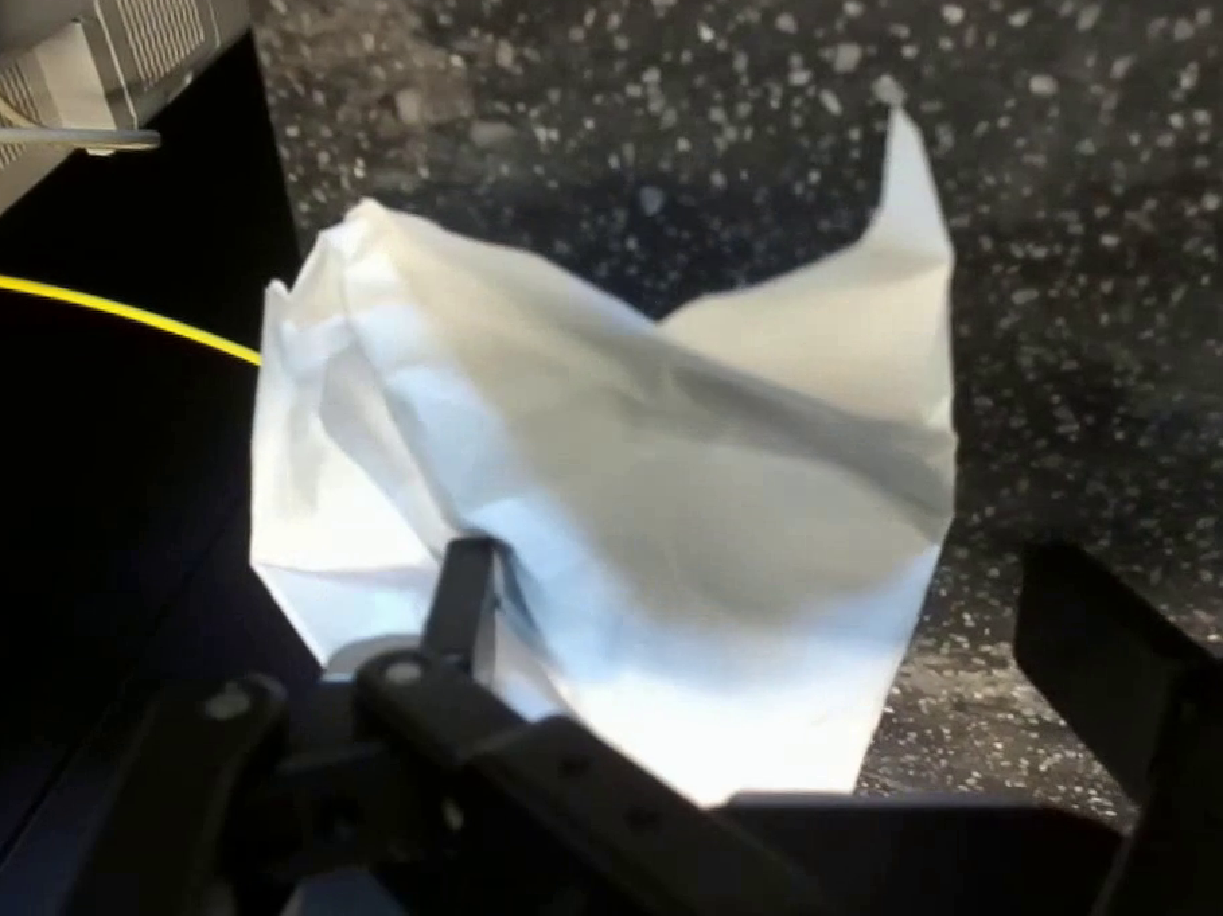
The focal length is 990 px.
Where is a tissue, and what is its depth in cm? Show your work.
Location: (677, 474)
Opposite edges: (253, 470), (956, 454)
Span in the image = √((956 - 253)² + (470 - 454)²) = 703 px
Real span ≈ 11.1 cm
Distance = focal length · real span / span in the image = 990 · 11.1 / 703 = 15.6 cm
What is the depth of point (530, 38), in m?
0.119
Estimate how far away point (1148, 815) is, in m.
0.085
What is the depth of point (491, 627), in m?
0.145
